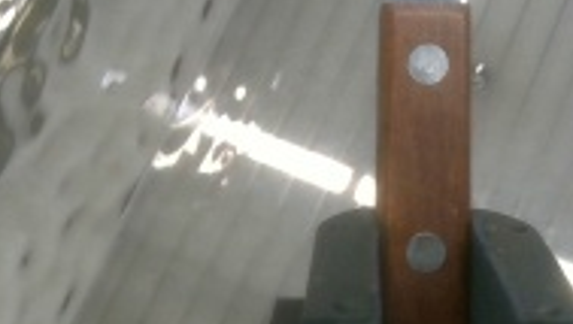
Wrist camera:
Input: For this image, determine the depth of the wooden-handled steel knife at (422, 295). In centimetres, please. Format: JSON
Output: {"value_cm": 8.3}
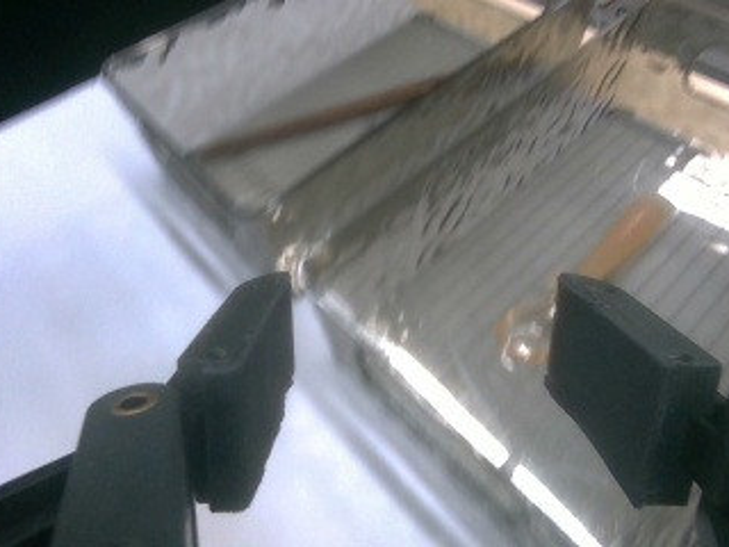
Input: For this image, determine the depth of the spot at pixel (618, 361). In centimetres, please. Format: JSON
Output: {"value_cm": 7.7}
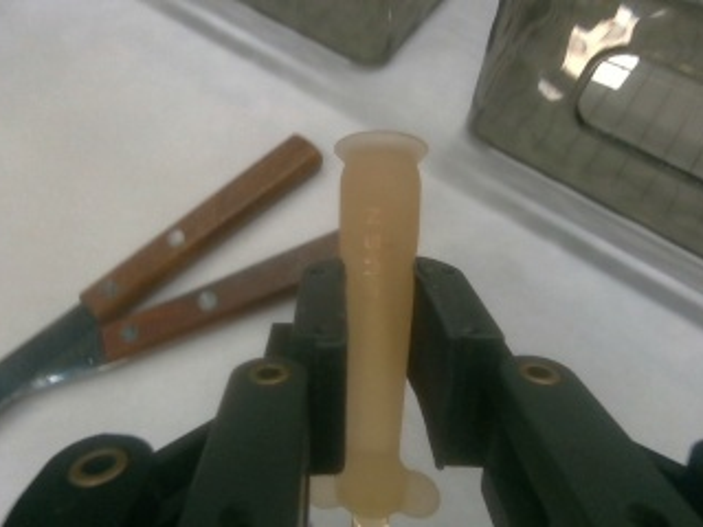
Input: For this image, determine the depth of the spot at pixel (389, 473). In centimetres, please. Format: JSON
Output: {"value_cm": 8.0}
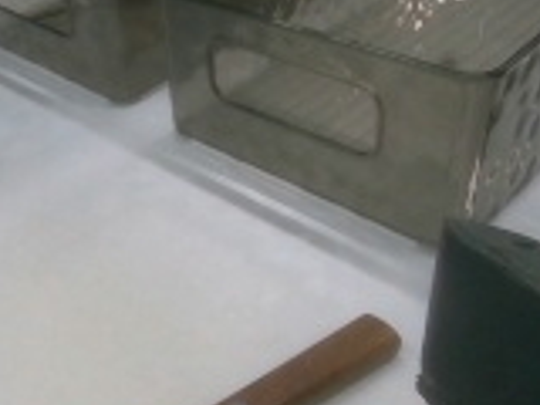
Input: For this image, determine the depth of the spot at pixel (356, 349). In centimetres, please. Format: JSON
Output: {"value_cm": 24.6}
